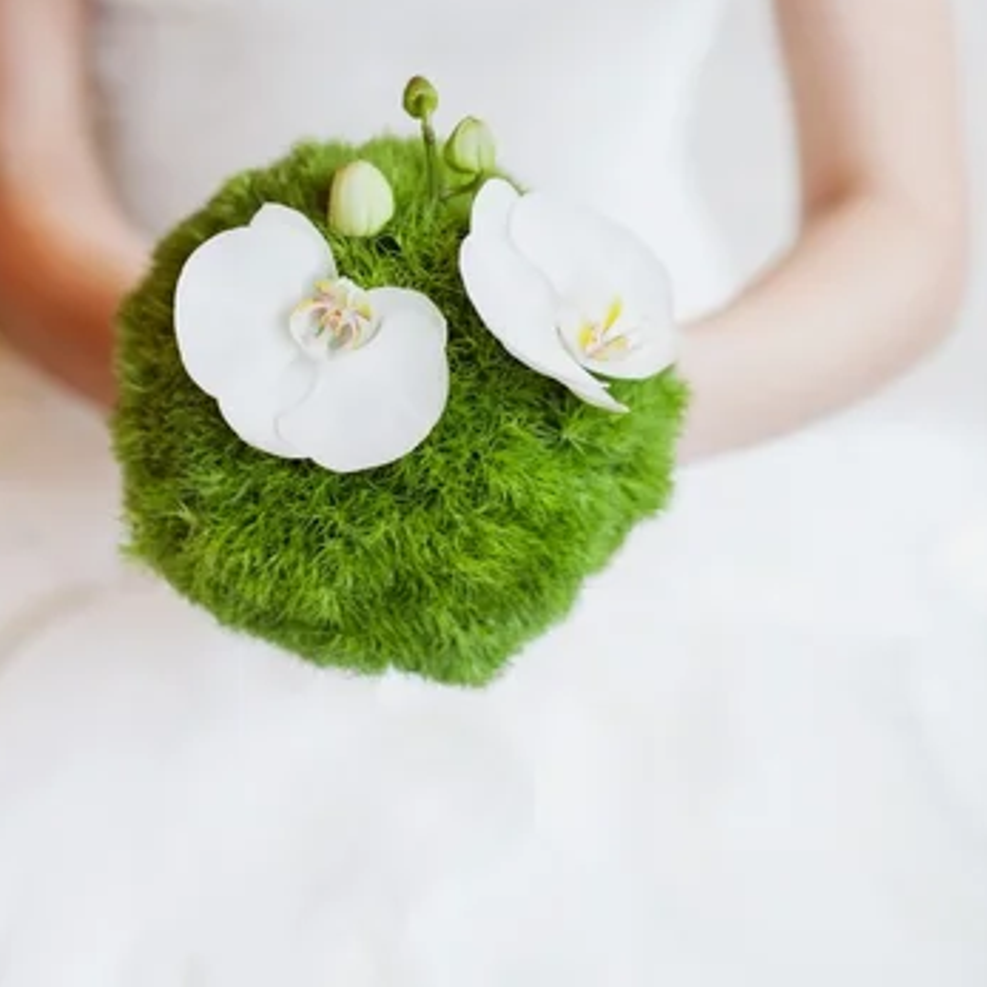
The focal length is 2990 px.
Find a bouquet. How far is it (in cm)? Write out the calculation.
Position in the image: (393, 402)
Edge pixels: (126, 476), (672, 328)
Size in pixels = √((672 − 126)² + (476 − 328)²) = 566 px
Real size ≈ 18.5 cm
Distance = focal length × real size / size in pixels = 2990 × 18.5 / 566 = 97.7 cm
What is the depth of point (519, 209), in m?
0.990
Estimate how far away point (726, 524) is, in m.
1.261
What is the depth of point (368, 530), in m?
0.966
